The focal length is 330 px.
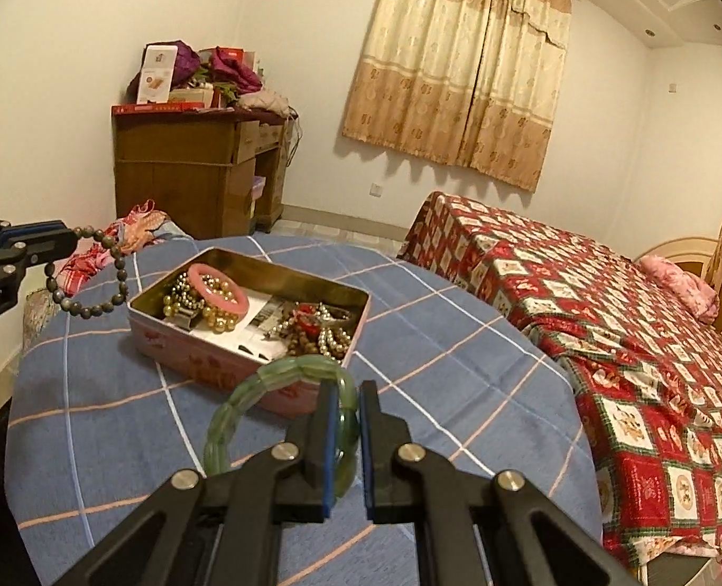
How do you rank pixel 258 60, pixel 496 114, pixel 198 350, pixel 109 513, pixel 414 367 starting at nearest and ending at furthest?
pixel 109 513 < pixel 198 350 < pixel 414 367 < pixel 258 60 < pixel 496 114

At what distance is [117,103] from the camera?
0.893 meters

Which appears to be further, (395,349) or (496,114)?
(496,114)

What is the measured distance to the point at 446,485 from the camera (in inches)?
2.38

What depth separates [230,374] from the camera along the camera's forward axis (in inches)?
8.98

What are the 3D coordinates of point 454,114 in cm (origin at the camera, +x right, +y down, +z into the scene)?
(66.1, -124.7, 195.2)

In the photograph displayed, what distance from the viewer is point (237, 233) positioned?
1.409m

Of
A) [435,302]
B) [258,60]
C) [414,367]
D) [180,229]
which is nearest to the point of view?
[414,367]

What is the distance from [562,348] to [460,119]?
6.671 feet

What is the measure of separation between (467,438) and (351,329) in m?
0.152

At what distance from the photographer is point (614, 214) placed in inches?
89.14

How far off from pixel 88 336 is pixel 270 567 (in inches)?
12.33

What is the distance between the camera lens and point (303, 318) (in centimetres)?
30.0

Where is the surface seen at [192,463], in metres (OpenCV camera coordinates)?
(-0.115, 0.117, 0.178)

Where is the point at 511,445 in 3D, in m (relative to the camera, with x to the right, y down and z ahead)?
(0.138, 0.136, 0.247)

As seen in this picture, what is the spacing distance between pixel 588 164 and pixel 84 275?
3313mm

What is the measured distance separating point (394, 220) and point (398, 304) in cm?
211.6

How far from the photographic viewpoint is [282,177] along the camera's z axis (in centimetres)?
215.4

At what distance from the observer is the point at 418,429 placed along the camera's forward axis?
254 millimetres

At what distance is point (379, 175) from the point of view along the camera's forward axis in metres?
2.270

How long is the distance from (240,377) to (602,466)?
1.371ft

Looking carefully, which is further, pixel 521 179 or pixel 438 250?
pixel 521 179

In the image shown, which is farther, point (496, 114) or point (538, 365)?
point (496, 114)
